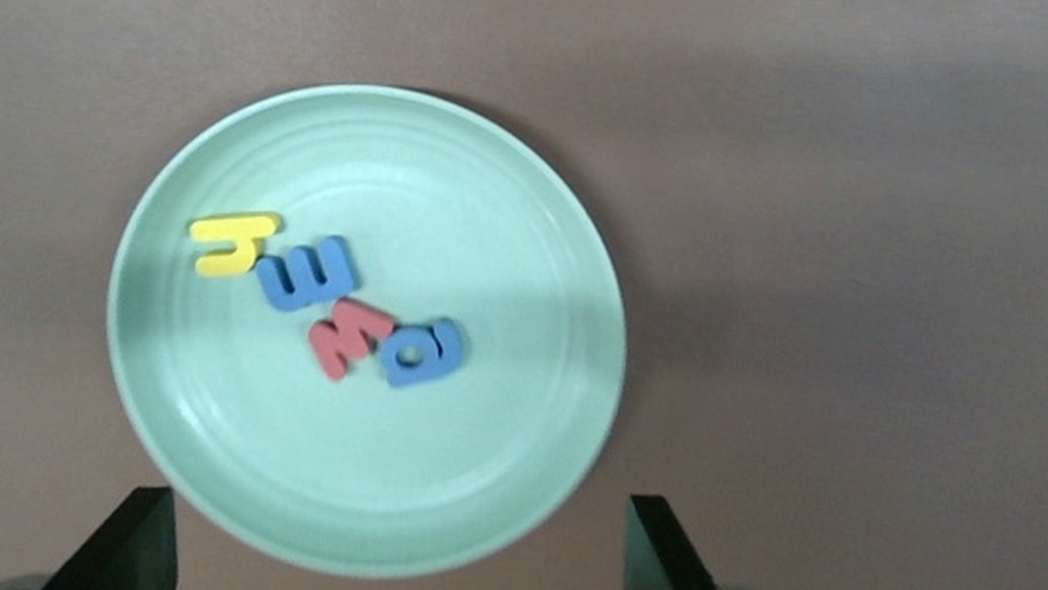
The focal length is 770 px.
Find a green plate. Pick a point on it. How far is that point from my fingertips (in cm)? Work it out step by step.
Where the fingertips would meet: pixel (402, 532), depth ≈ 16.4 cm
Green plate: pixel (354, 476), depth ≈ 32.9 cm
Forward = object depth - fingertip depth = 32.9 - 16.4 = 16.5 cm
Right of the fingertips ≈ -3.1 cm
Down from the fingertips ≈ 3.8 cm
Total distance = √(forward² + right² + down²) = √(16.5² + (-3.1)² + 3.8²) = 17.2 cm
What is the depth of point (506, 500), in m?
0.31
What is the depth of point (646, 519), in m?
0.14
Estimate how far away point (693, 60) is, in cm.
28.6
